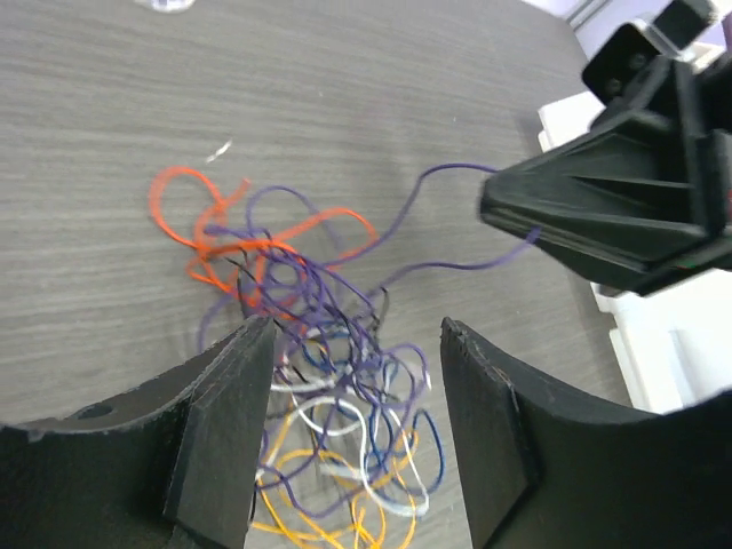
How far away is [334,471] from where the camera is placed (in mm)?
241

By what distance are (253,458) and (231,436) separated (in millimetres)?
24

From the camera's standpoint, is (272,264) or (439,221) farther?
(439,221)

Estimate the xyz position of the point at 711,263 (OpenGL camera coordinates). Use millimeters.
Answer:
(135, 5, -173)

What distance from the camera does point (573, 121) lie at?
1.639 feet

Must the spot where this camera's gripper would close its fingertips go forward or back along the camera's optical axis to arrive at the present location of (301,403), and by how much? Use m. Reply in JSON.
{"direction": "forward", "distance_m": 0.097}

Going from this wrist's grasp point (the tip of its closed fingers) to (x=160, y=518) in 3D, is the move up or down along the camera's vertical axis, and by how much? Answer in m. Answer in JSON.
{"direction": "down", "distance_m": 0.019}

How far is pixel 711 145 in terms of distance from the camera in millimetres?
174

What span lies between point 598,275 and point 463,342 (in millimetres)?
107

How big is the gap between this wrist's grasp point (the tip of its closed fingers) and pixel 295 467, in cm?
11.9

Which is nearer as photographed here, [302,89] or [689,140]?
[689,140]

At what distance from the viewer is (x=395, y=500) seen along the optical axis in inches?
9.99

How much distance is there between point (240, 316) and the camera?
247mm

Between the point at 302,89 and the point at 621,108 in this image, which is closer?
the point at 621,108

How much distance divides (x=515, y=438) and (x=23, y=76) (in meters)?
0.291

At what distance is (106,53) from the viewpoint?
0.266 metres

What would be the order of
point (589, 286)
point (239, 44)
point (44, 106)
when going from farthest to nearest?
point (589, 286) > point (239, 44) > point (44, 106)

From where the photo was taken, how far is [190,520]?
79 millimetres

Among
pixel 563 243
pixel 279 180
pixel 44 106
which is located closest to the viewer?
pixel 563 243

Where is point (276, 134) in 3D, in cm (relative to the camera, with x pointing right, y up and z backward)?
(-6.3, 9.9, -31.2)

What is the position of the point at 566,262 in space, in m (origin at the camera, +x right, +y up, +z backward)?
(0.086, 0.006, -0.193)

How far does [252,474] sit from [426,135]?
1.146 feet

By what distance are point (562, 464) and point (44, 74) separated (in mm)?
301

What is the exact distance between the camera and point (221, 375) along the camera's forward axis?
9.6 centimetres

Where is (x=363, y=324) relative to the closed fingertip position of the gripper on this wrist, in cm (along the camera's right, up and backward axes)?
(0.1, -1.2, -13.9)

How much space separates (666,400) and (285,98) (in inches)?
15.60

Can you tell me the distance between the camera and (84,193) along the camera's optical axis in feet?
0.746
